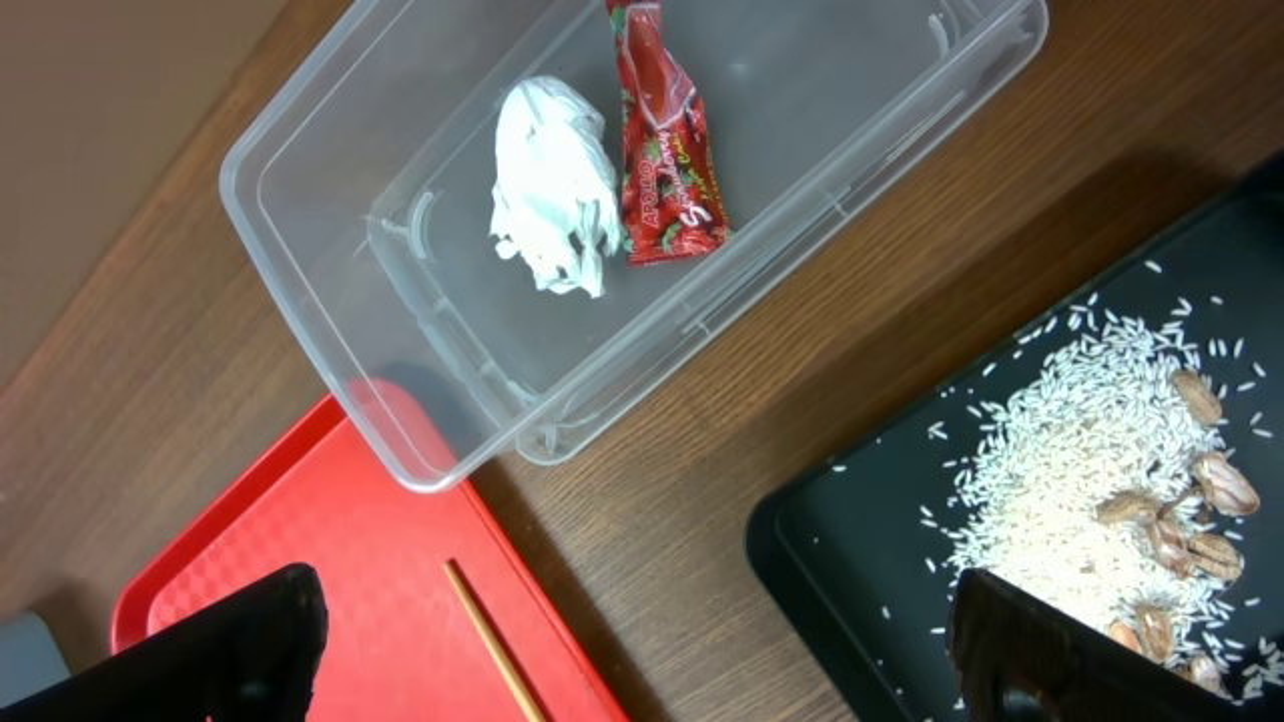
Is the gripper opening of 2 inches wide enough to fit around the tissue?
No
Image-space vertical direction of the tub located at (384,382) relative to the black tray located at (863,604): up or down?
up
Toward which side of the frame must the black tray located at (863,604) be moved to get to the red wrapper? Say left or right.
left
